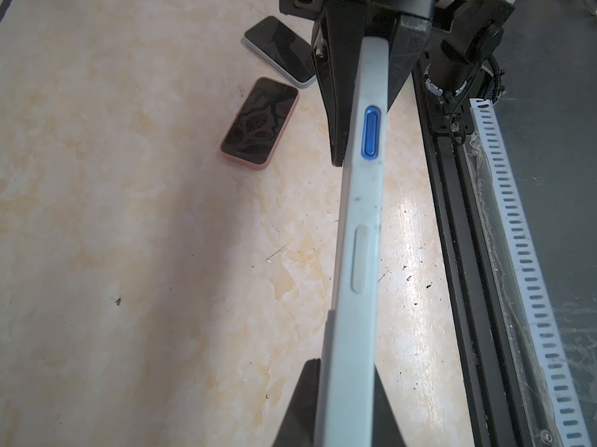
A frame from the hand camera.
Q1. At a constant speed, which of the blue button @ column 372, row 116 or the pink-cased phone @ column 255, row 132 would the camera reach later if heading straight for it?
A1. the pink-cased phone

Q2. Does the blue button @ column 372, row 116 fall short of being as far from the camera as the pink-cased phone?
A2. yes

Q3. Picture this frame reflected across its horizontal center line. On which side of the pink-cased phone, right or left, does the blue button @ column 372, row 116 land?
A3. right

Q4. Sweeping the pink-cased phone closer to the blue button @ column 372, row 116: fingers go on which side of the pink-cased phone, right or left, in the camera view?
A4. left

